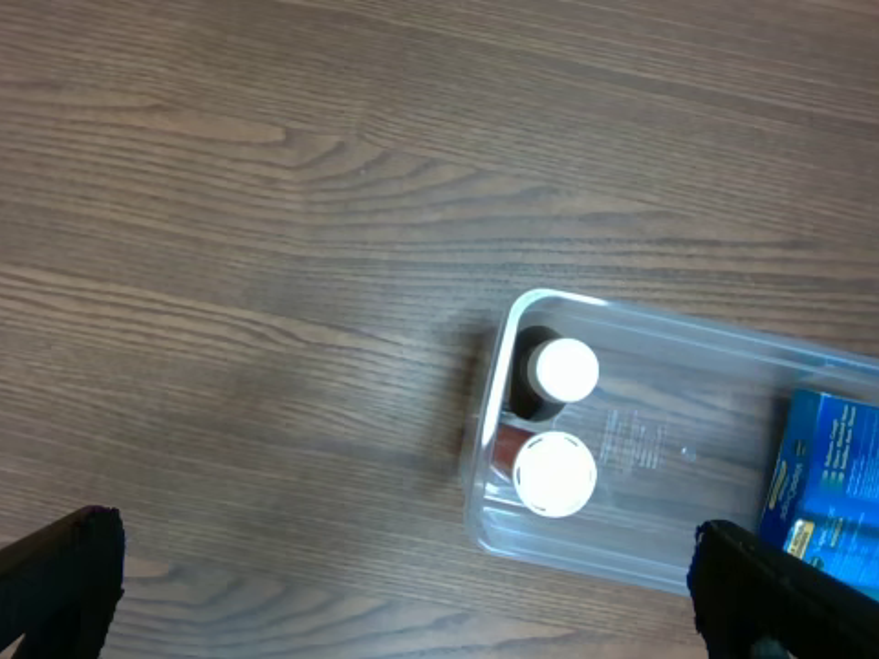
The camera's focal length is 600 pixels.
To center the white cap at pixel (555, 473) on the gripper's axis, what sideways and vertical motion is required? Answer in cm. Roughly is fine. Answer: 6 centimetres right, 8 centimetres down
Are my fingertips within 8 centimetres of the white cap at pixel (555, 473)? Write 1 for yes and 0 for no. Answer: 0
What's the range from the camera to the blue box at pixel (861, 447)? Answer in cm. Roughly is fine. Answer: 35 centimetres
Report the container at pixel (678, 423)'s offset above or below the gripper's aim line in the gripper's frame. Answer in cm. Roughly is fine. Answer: 16 centimetres down
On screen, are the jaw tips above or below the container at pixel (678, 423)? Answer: Below
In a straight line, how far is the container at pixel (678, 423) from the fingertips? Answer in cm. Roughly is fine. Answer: 35 centimetres
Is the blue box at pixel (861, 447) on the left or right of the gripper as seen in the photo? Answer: Right
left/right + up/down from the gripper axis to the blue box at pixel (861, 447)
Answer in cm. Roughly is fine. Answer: 27 centimetres right, 15 centimetres down
